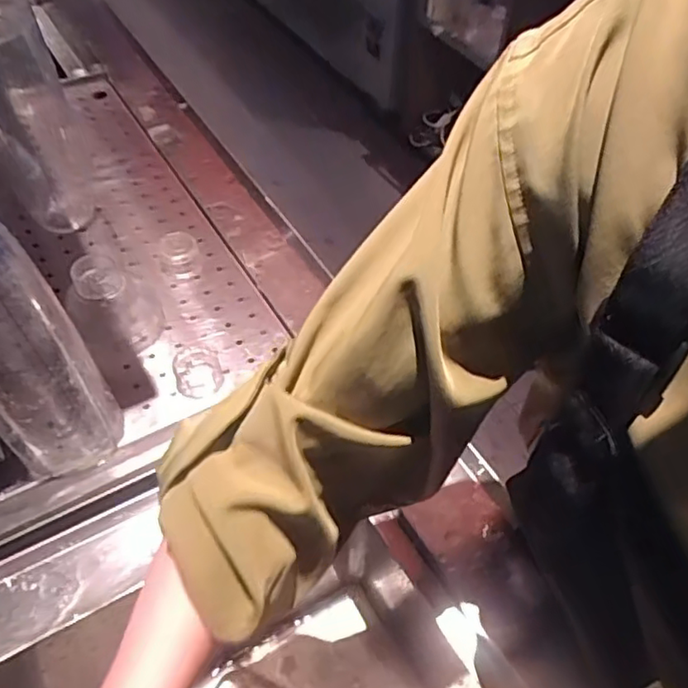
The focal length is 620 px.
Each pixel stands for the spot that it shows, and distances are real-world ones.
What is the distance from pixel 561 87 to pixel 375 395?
14.3 cm

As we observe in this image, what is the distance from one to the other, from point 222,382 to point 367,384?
0.33 meters

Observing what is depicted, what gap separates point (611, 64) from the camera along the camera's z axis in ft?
0.67

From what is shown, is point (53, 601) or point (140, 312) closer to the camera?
point (53, 601)

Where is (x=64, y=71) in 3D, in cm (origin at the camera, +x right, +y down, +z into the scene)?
(-44.3, -42.9, 105.8)

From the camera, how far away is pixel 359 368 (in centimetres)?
27.7

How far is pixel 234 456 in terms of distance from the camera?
306 mm

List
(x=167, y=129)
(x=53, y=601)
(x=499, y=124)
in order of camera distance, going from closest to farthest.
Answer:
(x=499, y=124) → (x=53, y=601) → (x=167, y=129)

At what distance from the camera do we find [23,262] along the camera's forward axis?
41.6 centimetres

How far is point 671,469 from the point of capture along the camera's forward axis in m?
0.22

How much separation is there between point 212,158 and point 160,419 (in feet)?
1.29

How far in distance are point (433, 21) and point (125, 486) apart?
1668mm

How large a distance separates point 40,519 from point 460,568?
0.34m

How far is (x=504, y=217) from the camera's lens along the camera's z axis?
237 millimetres

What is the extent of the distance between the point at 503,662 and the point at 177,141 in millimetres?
709

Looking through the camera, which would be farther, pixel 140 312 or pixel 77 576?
pixel 140 312

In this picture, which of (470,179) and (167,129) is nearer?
(470,179)

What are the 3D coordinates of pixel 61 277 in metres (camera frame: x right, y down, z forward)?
(-0.290, -0.066, 0.667)

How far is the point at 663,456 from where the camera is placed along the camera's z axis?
220 mm

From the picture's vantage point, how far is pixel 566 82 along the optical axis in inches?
8.38

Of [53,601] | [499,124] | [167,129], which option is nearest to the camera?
[499,124]

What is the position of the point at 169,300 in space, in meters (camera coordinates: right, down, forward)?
(-0.177, -0.042, 0.654)

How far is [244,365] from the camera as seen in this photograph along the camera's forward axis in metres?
0.60
